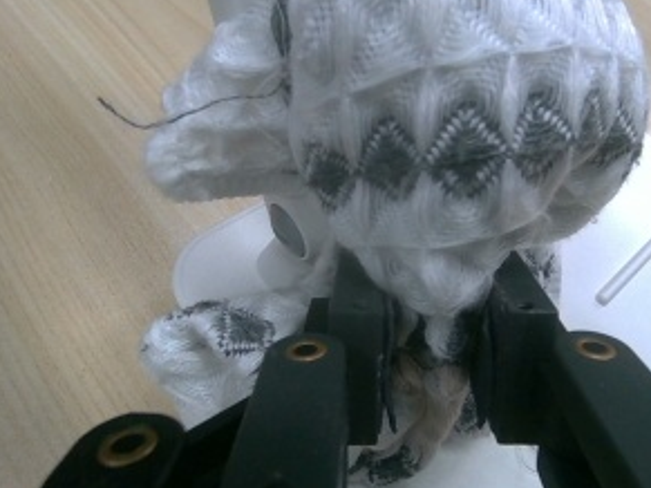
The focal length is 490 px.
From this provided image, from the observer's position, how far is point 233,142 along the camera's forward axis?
3.12 inches

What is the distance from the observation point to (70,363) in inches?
5.15

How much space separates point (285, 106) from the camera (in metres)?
0.074

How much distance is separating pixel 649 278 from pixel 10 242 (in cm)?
18.9

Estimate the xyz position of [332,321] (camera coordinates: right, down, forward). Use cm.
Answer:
(0.1, 1.1, 7.3)

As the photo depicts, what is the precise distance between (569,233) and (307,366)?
48mm

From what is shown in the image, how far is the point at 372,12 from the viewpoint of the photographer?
0.061 meters

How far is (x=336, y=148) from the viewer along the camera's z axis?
0.223ft

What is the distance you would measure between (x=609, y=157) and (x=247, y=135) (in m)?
0.055

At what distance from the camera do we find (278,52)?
0.235 feet

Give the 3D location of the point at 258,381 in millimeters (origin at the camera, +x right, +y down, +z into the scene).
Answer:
(-8, 17, 63)

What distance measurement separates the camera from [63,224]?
0.154m

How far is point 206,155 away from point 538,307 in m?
0.058

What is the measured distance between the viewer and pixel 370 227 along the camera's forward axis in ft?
0.235

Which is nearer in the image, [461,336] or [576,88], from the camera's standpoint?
[576,88]

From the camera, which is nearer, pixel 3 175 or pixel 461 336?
pixel 461 336

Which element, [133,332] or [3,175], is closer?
[133,332]

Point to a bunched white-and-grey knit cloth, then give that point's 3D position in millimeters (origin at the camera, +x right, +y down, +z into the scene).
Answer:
(466,117), at (18, -16, 61)
